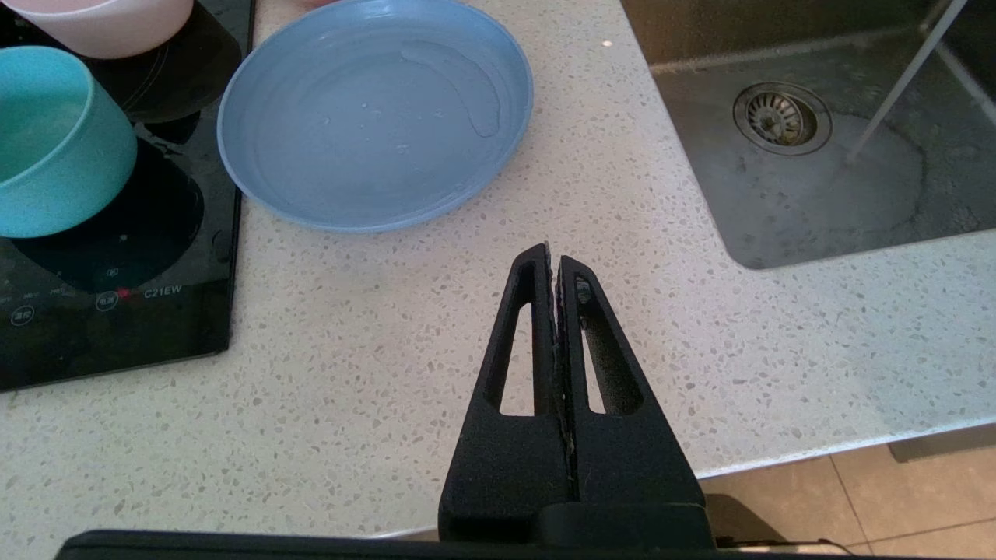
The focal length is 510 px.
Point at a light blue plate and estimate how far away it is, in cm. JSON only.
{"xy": [378, 99], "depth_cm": 36.3}
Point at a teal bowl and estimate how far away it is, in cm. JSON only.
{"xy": [57, 172], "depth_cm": 28.2}
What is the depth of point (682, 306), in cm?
28.0
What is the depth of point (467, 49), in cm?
36.5
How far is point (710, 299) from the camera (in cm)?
28.1
